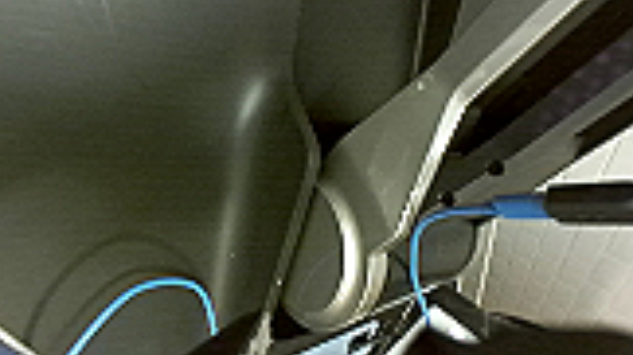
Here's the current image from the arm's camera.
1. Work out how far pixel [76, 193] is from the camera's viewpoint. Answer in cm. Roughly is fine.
Maybe 19 centimetres.
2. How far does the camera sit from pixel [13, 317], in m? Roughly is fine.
Its depth is about 0.18 metres.
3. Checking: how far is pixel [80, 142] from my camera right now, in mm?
182 millimetres or so.
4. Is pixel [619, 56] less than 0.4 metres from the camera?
Yes
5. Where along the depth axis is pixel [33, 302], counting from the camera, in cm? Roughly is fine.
I'd say 19 centimetres.
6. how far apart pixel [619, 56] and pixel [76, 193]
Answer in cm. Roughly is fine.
27 centimetres
